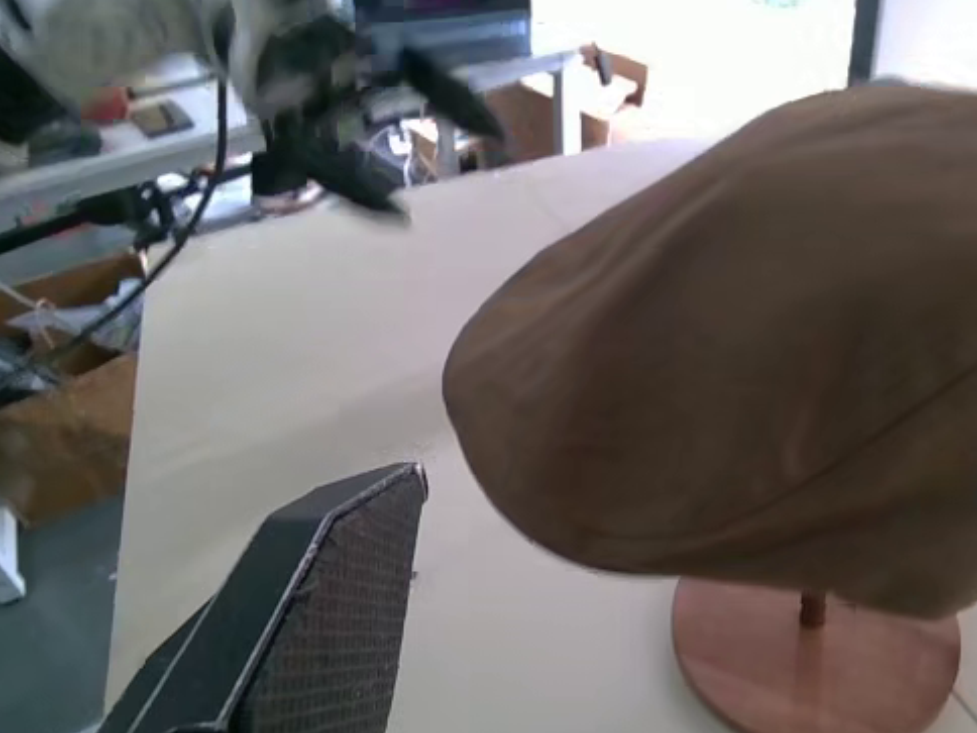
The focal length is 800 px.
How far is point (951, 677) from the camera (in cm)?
35.4
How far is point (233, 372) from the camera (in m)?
0.608
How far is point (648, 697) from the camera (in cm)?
36.5
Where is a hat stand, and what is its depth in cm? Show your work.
Position in the image: (820, 675)
Edge pixels: (676, 656), (948, 694)
Size in pixels = √((948 - 676)² + (694 - 656)²) = 275 px
Actual size ≈ 12.1 cm
Depth = focal length · actual size / size in pixels = 800 · 12.1 / 275 = 35.2 cm
